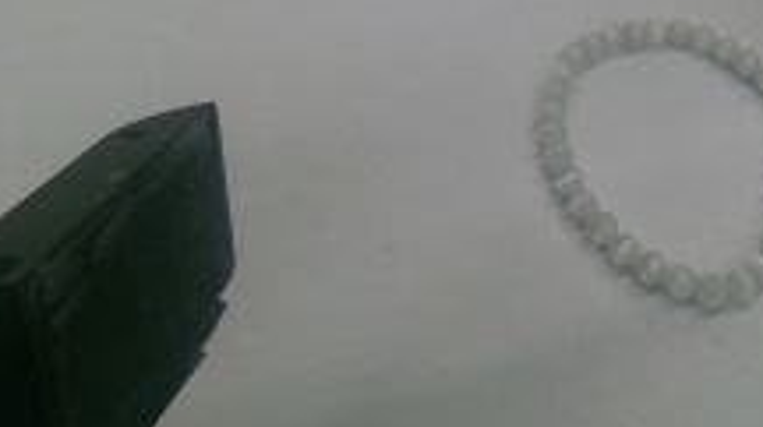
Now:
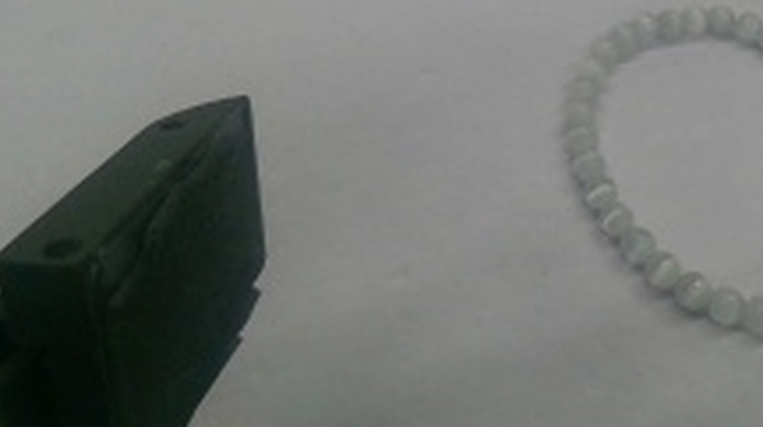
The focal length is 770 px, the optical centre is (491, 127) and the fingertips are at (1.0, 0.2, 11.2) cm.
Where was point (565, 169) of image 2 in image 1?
[535, 160]
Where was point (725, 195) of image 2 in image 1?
[681, 186]
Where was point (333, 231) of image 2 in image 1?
[318, 214]
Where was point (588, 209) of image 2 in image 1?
[556, 196]
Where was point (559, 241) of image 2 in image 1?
[529, 224]
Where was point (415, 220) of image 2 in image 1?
[396, 204]
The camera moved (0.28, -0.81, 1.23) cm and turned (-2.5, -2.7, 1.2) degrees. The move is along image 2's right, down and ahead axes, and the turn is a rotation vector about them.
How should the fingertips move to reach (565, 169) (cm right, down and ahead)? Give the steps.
In image 1: (535, 160)
Lens distortion: small
With the camera's turn undone = (535, 160) rotated by (2.5, 2.7, -1.2) degrees = (572, 125)
Parallax in y = 125 − 169 = -44 px
Pixels from centre = 125 − 127 = -2 px
Depth = (focal length × move down − pixels from centre × move ahead) / parallax = (770 × (-0.81) − (-2) × 1.23) / (-44) = (-623.7 − (-2.46)) / (-44) = -621.24 / (-44) = 14.1 cm
Right of the camera = (x − centre x) × depth / focal length = (565 − 491) × 14.1 / 770 = 1.4 cm
Down from the camera = (y − centre y) × depth / focal length = (169 − 127) × 14.1 / 770 = 0.8 cm
From the fingertips = (right, down, depth) − fingertips = (1.4, 0.8, 14.1) − (1.0, 0.2, 11.2) = (0.4, 0.6, 2.9) cm
Between the fingers? no
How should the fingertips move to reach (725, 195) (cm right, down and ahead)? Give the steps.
In image 1: (681, 186)
Lens distortion: small
With the camera's turn undone = (681, 186) rotated by (2.5, 2.7, -1.2) degrees = (720, 148)
Parallax in y = 148 − 195 = -47 px
Pixels from centre = 148 − 127 = 21 px
Depth = (focal length × move down − pixels from centre × move ahead) / parallax = (770 × (-0.81) − 21 × 1.23) / (-47) = (-623.7 − 25.83) / (-47) = -649.53 / (-47) = 13.8 cm
Right of the camera = (x − centre x) × depth / focal length = (725 − 491) × 13.8 / 770 = 4.2 cm
Down from the camera = (y − centre y) × depth / focal length = (195 − 127) × 13.8 / 770 = 1.2 cm
From the fingertips = (right, down, depth) − fingertips = (4.2, 1.2, 13.8) − (1.0, 0.2, 11.2) = (3.2, 1.0, 2.6) cm
Between the fingers? no
